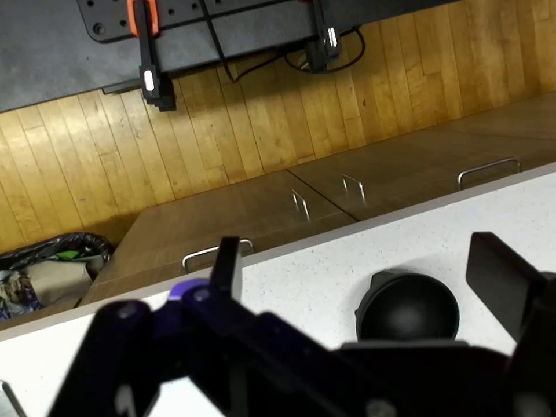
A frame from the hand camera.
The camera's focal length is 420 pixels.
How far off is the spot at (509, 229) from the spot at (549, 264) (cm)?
8.6 centimetres
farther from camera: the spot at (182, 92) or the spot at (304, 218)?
the spot at (182, 92)
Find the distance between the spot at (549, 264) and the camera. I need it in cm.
57.3 centimetres
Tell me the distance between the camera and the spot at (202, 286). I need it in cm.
11.9 centimetres
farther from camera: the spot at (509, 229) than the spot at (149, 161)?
nope
